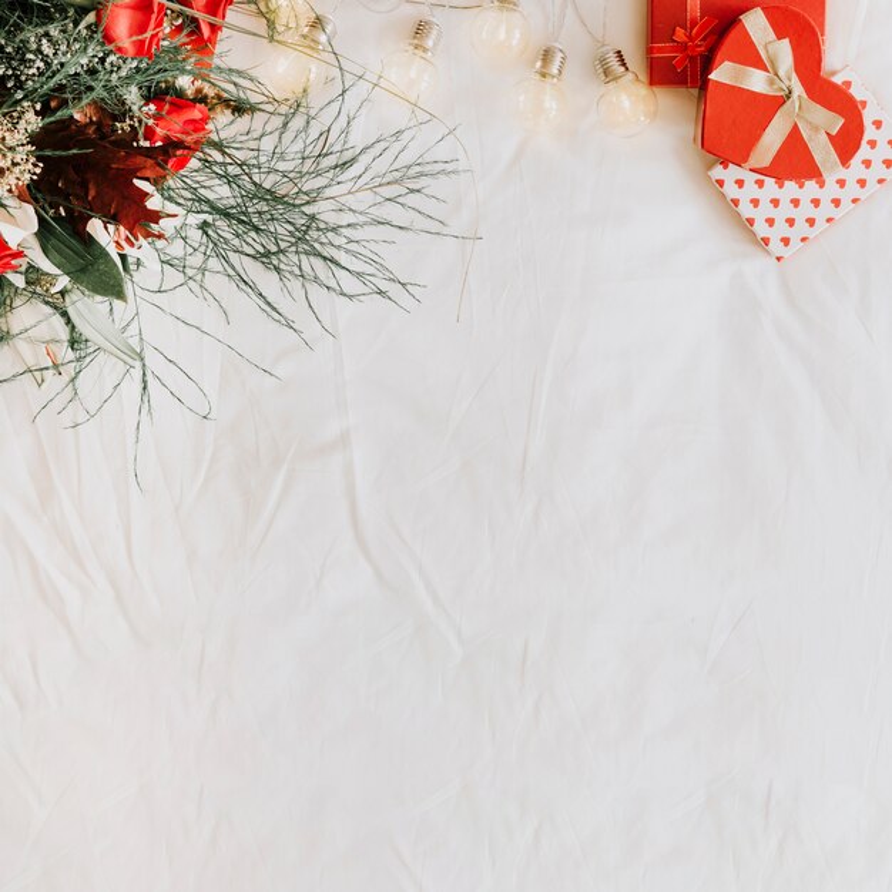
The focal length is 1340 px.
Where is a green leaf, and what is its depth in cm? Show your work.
Location: (81, 260)
Edges: (40, 225), (126, 297)
Size in pixels = √((126 - 40)² + (297 - 225)²) = 112 px
Actual size ≈ 7.7 cm
Distance = focal length × actual size / size in pixels = 1340 × 7.7 / 112 = 92.1 cm
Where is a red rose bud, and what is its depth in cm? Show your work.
Location: (177, 127)
Edges: (154, 99), (197, 150)
Size in pixels = √((197 - 154)² + (150 - 99)²) = 67 px
Actual size ≈ 4.8 cm
Distance = focal length × actual size / size in pixels = 1340 × 4.8 / 67 = 96.0 cm
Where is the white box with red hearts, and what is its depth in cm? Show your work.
Location: (812, 197)
Edges: (748, 225), (891, 131)
Size in pixels = √((891 - 748)² + (225 - 131)²) = 171 px
Actual size ≈ 14.6 cm
Distance = focal length × actual size / size in pixels = 1340 × 14.6 / 171 = 114.4 cm
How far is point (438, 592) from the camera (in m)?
1.181
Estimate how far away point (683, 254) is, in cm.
116.8
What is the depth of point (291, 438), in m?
1.178
